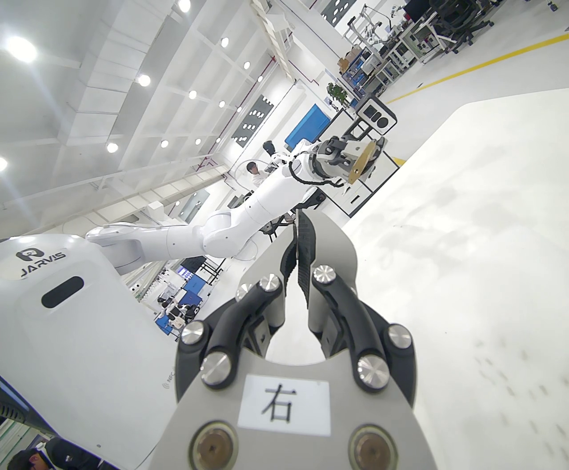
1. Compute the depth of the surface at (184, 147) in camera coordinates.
225.5in
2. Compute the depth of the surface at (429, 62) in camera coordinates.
168.3in
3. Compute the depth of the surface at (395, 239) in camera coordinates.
17.0in
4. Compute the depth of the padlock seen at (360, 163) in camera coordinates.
10.5in
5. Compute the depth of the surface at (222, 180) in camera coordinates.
248.0in
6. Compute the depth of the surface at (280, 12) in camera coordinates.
192.7in
